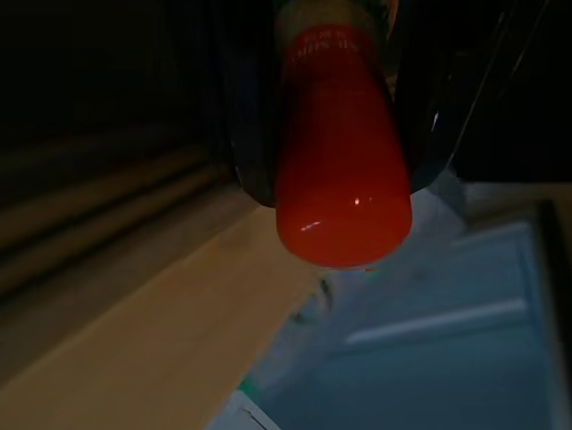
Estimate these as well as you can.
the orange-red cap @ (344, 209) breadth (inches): 0.8
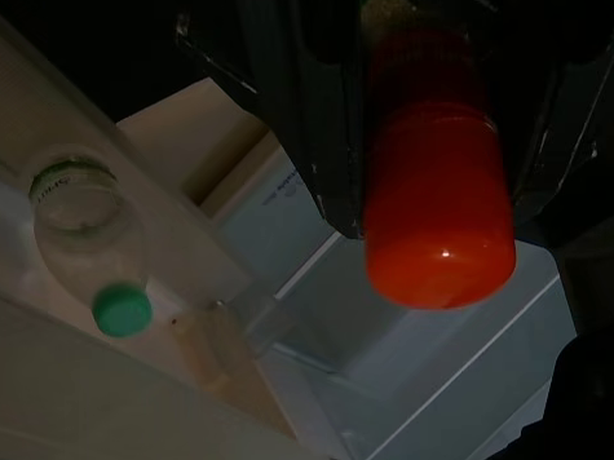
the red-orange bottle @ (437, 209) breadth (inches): 0.8
